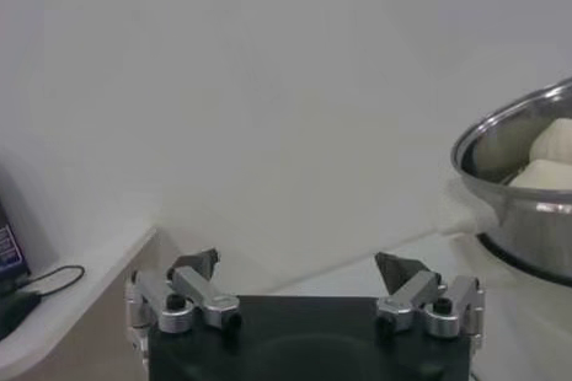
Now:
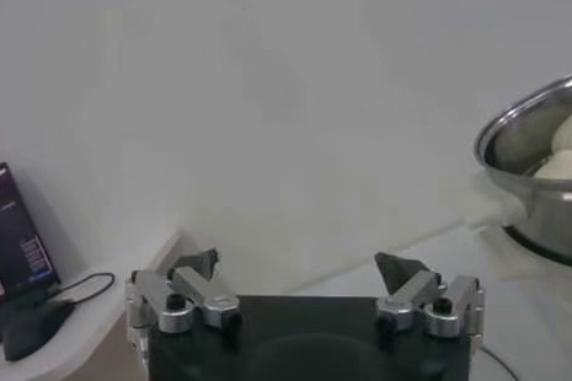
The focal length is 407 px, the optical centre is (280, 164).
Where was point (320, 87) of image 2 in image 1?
[304, 86]
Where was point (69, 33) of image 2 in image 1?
[50, 18]
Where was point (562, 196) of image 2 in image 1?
[535, 206]
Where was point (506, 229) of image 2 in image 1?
[479, 237]
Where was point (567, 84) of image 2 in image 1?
[547, 94]
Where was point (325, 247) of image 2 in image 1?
[303, 248]
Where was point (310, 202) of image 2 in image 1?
[290, 201]
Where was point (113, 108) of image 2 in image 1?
[93, 97]
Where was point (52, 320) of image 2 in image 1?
[16, 312]
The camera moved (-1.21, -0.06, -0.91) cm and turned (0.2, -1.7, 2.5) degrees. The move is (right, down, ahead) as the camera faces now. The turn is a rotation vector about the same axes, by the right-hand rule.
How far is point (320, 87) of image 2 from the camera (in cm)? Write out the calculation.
Match in image 1: (304, 86)
Lens distortion: small
With the camera's turn undone = (304, 86) rotated by (-0.2, 1.7, -2.5) degrees = (313, 86)
Disparity in x = 313 − 320 = -7 px, too small to triangulate
Depth ≈ 68.7 cm
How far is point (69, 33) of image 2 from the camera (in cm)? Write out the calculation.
Match in image 1: (50, 18)
Lens distortion: small
With the camera's turn undone = (50, 18) rotated by (-0.2, 1.7, -2.5) degrees = (60, 32)
Disparity in x = 60 − 69 = -9 px, too small to triangulate
Depth ≈ 74.0 cm
